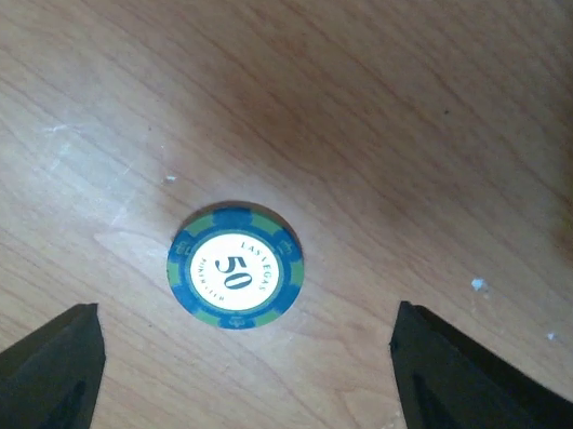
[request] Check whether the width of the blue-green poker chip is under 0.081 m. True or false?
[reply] true
